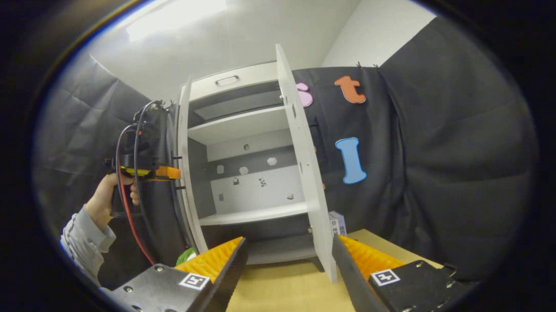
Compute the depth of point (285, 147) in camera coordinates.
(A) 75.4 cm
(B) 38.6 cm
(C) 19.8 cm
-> A
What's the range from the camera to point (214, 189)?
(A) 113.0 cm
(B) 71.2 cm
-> B
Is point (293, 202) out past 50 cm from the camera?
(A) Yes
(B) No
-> A
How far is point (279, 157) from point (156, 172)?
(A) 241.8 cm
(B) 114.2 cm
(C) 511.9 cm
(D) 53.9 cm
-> D
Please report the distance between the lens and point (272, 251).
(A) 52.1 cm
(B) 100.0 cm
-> A
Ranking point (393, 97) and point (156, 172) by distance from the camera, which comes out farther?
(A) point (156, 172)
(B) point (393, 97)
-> B
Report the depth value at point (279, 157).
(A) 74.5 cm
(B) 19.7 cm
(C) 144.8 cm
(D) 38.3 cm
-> A
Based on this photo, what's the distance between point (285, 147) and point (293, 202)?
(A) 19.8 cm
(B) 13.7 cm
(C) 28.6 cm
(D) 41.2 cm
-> C
